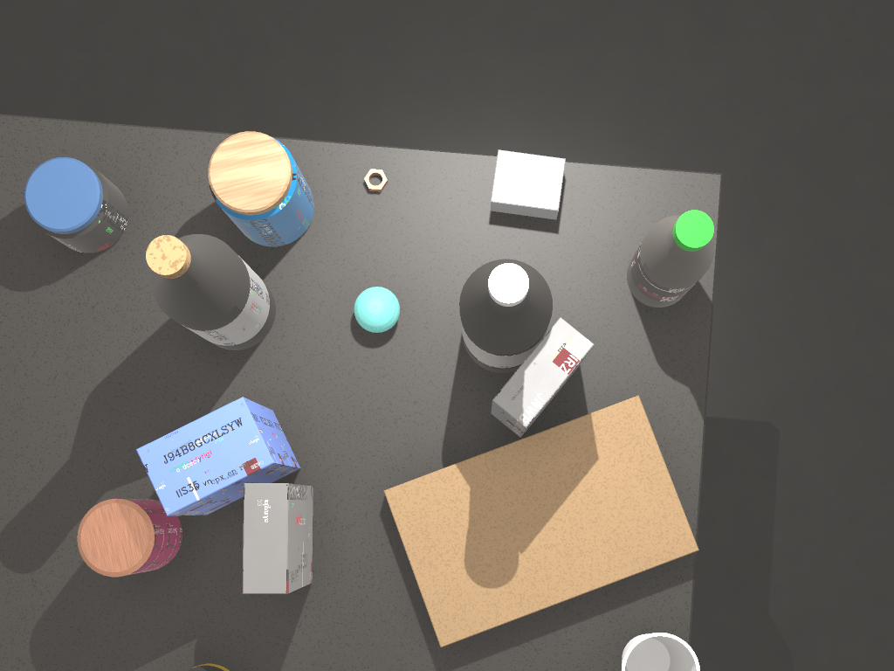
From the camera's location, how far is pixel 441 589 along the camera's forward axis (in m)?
1.281

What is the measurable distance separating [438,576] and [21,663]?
1.301 feet

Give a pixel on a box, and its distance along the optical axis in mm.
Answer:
(540, 521), 1286 mm

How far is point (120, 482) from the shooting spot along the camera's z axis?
133.2cm

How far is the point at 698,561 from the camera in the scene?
83.58 inches

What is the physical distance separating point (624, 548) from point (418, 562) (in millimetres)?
186

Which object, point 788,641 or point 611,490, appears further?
point 788,641

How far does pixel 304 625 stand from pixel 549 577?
232 millimetres

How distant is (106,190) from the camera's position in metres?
1.284

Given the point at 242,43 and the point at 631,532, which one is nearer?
the point at 631,532

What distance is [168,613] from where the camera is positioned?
51.84 inches

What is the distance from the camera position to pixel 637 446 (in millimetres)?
1292

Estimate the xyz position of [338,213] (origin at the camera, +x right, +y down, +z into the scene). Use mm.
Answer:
(-104, -116, 1358)

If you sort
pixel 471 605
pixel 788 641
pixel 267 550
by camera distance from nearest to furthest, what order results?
pixel 267 550
pixel 471 605
pixel 788 641

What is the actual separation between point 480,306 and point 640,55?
1207mm

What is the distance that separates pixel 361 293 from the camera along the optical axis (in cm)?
131.8

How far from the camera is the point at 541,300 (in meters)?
1.132

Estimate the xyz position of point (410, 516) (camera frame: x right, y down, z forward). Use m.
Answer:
(-0.033, 0.164, 1.290)
